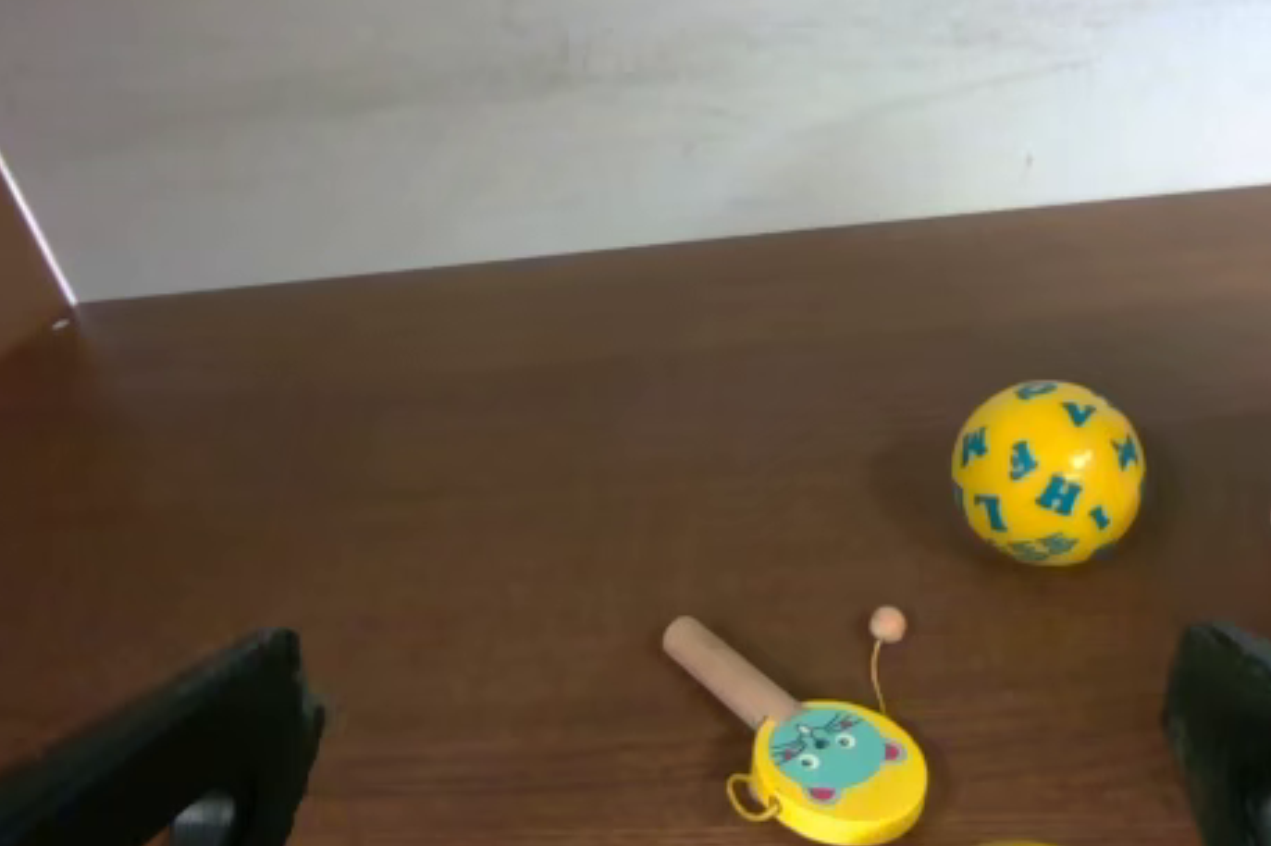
| width of the yellow ball at x=1044, y=464 in scene | 0.067 m. |
